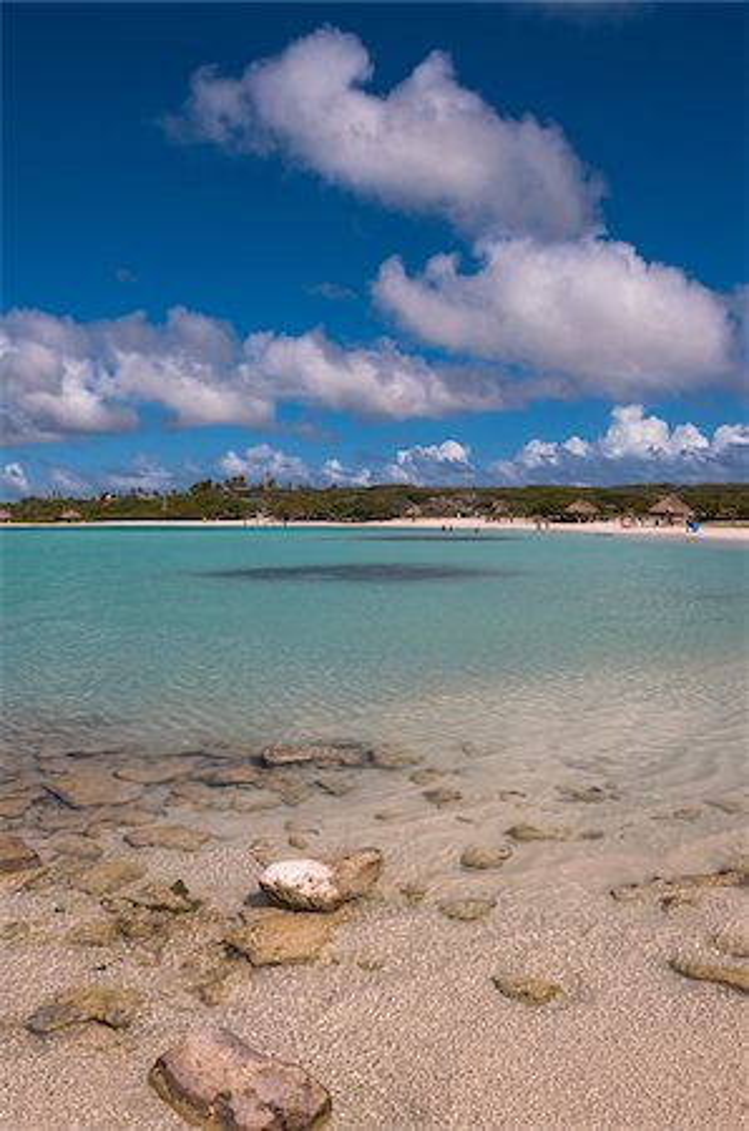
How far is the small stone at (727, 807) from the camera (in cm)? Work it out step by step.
Endpoints: (706, 800), (744, 811)
Real size ~ 42.6 cm
Size in pixels = sqrt((744 - 706)**2 + (811 - 800)**2) = 40 px
Focal length ~ 840 px
Distance = focal length * real size / size in pixels = 840 * 42.6 / 40 = 894.6 cm
